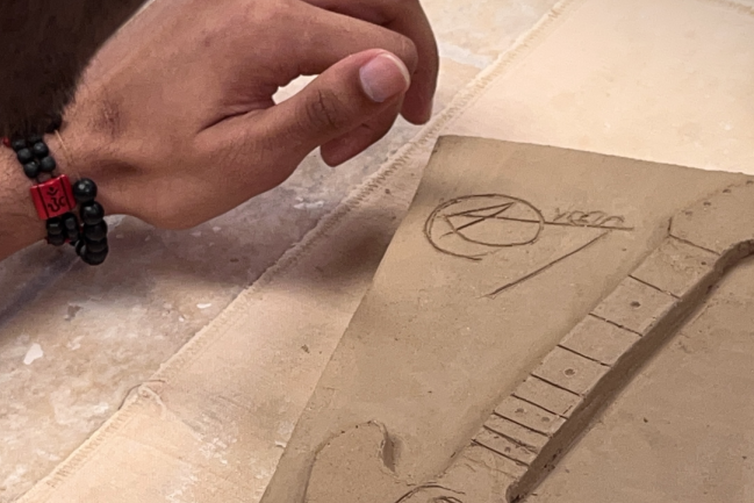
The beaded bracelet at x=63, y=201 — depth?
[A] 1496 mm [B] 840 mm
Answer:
[B] 840 mm
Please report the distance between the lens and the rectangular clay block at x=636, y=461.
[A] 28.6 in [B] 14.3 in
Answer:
[A] 28.6 in
